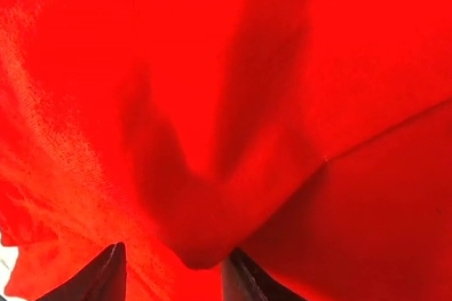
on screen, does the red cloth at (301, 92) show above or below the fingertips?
above
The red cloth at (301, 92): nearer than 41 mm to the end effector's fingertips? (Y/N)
N
